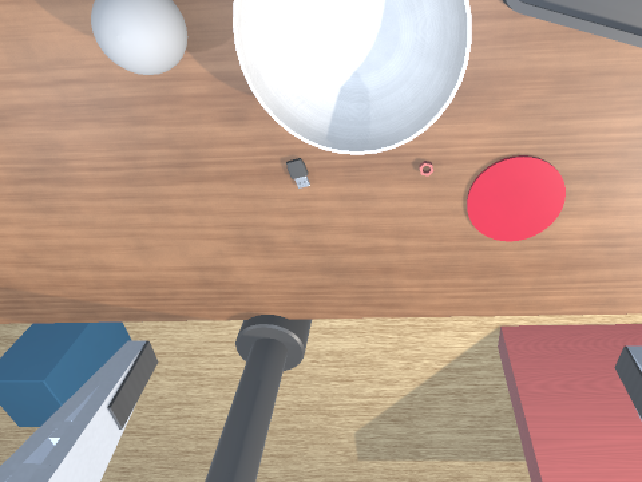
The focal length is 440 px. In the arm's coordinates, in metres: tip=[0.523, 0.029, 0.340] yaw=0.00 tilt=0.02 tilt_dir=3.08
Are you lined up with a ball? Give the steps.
Ball: pixel (141, 34)
Spot straight below the gripper: (392, 47)
Gap right in the picture ≈ -0.183 m
Gap up in the picture ≈ 0.021 m
Picture right, in the arm's axes = (cos(yaw), sin(yaw)) = (cos(0.00), sin(0.00)) = (1.000, 0.000)
Picture up, in the arm's axes = (-sin(yaw), cos(yaw)) = (0.000, 1.000)
Move = gap right × picture right + gap up × picture up = -0.183 × (1.000, 0.000) + 0.021 × (0.000, 1.000) = (-0.183, 0.021) m
New position = tip + move = (0.523, 0.029) + (-0.183, 0.021) = (0.340, 0.050) m
Length of the move = √((-0.183)² + 0.021²) = 0.184 m
Lined up (within 0.02 m)? 0.184 ≥ 0.02, so no
